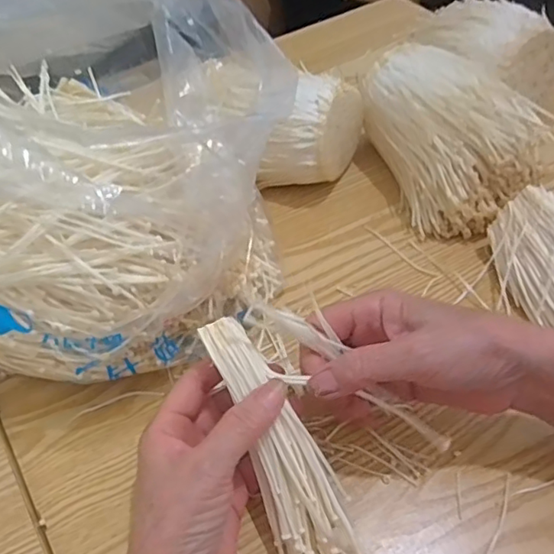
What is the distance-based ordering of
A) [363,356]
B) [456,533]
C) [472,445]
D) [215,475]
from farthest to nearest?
1. [472,445]
2. [456,533]
3. [363,356]
4. [215,475]

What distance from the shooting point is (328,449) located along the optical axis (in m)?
0.329

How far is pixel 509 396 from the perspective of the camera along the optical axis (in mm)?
288

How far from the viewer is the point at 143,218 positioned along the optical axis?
33.9 centimetres

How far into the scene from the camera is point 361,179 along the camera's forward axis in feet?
1.659

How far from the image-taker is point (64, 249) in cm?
31.3

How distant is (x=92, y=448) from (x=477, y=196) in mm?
329

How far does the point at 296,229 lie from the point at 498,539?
26.8cm

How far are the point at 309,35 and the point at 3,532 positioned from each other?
0.671 metres

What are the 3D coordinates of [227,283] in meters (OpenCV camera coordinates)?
(-0.035, 0.008, 0.382)

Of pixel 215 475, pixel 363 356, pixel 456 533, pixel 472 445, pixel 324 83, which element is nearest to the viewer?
pixel 215 475

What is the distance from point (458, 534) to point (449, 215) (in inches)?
9.41

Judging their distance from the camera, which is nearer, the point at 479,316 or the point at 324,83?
the point at 479,316

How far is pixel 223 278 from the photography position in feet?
1.247

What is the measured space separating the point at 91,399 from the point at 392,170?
31.1cm

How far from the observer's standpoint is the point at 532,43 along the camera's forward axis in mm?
487

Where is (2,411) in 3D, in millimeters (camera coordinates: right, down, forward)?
(-184, 92, 351)

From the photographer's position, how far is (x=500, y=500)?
0.310m

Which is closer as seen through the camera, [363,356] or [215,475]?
[215,475]

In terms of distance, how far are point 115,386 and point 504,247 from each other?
29.4 centimetres

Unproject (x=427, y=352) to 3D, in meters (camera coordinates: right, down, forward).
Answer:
(0.071, 0.039, 0.266)

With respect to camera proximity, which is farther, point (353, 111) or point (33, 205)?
point (353, 111)

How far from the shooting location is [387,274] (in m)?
0.431
